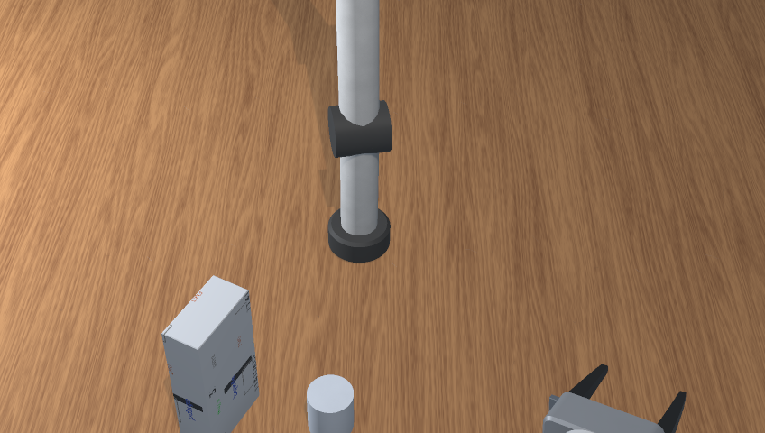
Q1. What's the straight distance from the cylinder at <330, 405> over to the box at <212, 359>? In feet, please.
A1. 0.5 feet

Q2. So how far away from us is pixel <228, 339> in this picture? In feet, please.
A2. 3.4 feet

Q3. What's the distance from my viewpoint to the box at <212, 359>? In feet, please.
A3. 3.4 feet

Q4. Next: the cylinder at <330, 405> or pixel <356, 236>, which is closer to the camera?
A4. the cylinder at <330, 405>

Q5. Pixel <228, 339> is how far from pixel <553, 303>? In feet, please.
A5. 1.4 feet

